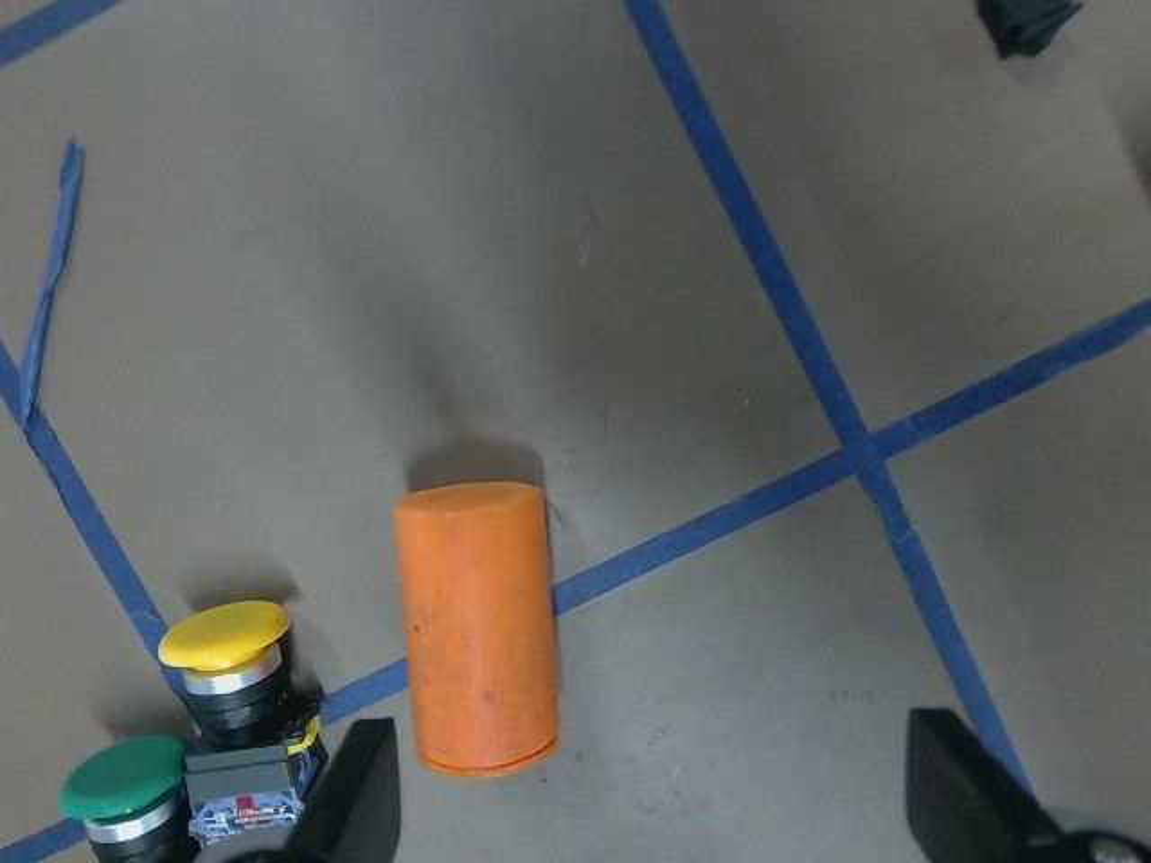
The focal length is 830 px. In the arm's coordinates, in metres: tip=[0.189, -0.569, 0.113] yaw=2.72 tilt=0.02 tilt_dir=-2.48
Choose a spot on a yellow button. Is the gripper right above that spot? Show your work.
Yellow button: at (218, 639)
Spot straight below the gripper: (616, 566)
Gap right in the picture ~ -0.130 m
Gap up in the picture ~ -0.016 m
Picture right, in the arm's axes = (cos(yaw), sin(yaw)) = (cos(2.72), sin(2.72)) = (-0.912, 0.409)
Picture up, in the arm's axes = (-sin(yaw), cos(yaw)) = (-0.409, -0.912)
Move = gap right * picture right + gap up * picture up = -0.130 * (-0.912, 0.409) + (-0.016) * (-0.409, -0.912) = (0.125, -0.039) m
New position = tip + move = (0.189, -0.569) + (0.125, -0.039) = (0.314, -0.608) m
Distance to move = sqrt(0.125**2 + (-0.039)**2) = 0.131 m
Lined up (within 0.02 m)? 0.131 >= 0.02, so no
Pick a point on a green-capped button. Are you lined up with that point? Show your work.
Green-capped button: at (121, 781)
Spot straight below the gripper: (616, 566)
Gap right in the picture ~ -0.162 m
Gap up in the picture ~ -0.061 m
Picture right, in the arm's axes = (cos(yaw), sin(yaw)) = (cos(2.72), sin(2.72)) = (-0.912, 0.409)
Picture up, in the arm's axes = (-sin(yaw), cos(yaw)) = (-0.409, -0.912)
Move = gap right * picture right + gap up * picture up = -0.162 * (-0.912, 0.409) + (-0.061) * (-0.409, -0.912) = (0.173, -0.011) m
New position = tip + move = (0.189, -0.569) + (0.173, -0.011) = (0.362, -0.580) m
Distance to move = sqrt(0.173**2 + (-0.011)**2) = 0.173 m
Lined up (within 0.02 m)? 0.173 >= 0.02, so no
